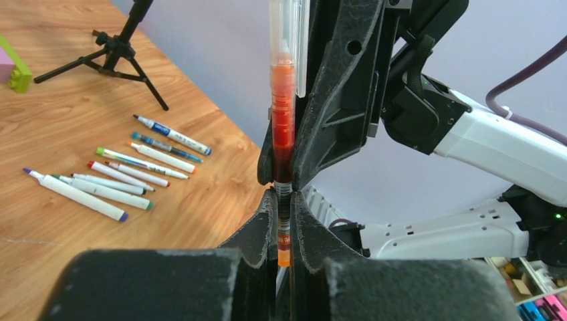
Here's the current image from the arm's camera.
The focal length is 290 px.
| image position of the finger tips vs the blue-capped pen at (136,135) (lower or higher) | Lower |
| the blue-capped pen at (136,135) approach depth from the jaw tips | 225 millimetres |
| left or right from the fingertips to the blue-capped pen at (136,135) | Left |
